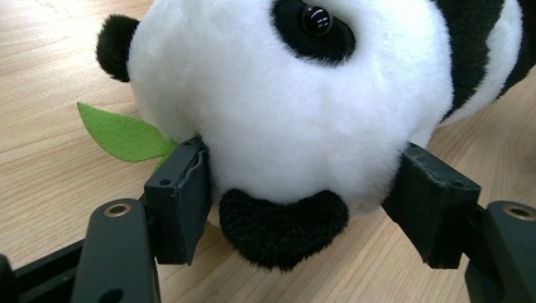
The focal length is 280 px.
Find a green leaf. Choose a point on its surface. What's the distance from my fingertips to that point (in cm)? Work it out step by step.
Where the fingertips would meet: pixel (292, 156), depth ≈ 11.2 cm
Green leaf: pixel (119, 135), depth ≈ 13.8 cm
Forward = object depth - fingertip depth = 13.8 - 11.2 = 2.6 cm
Right of the fingertips ≈ -8.5 cm
Down from the fingertips ≈ -1.0 cm
Straight-line distance = √(forward² + right² + down²) = √(2.6² + (-8.5)² + (-1.0)²) = 8.9 cm
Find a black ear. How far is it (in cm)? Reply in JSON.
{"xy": [282, 230], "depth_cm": 9.4}
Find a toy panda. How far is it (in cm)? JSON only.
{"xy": [285, 114], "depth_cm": 8.9}
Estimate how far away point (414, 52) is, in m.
0.094
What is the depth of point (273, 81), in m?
0.090
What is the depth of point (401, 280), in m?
0.145
